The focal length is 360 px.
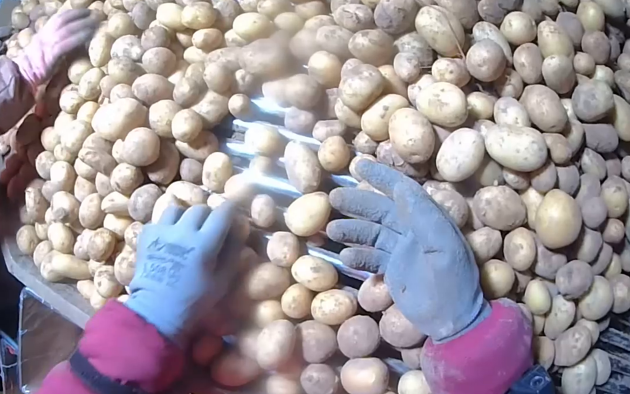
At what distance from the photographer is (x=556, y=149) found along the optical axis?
0.944 ft

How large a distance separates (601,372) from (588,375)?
1.67 inches

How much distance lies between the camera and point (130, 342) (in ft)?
0.815

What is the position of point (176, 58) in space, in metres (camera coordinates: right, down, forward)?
(-0.177, -0.189, 0.430)

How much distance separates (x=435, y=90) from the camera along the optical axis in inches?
12.26

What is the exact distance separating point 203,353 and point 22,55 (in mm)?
505

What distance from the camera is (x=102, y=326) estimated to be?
25.5 centimetres

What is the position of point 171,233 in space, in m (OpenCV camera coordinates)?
(-0.131, 0.032, 0.311)

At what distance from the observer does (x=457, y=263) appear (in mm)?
242

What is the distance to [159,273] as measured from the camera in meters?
0.293

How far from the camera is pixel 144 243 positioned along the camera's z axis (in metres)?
0.309

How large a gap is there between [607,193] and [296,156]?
33.7 centimetres

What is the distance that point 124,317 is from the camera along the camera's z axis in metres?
0.263

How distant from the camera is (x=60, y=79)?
1.442ft

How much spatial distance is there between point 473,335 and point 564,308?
5.67 inches

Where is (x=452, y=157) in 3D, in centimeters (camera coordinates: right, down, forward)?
(12.6, -3.9, 31.2)
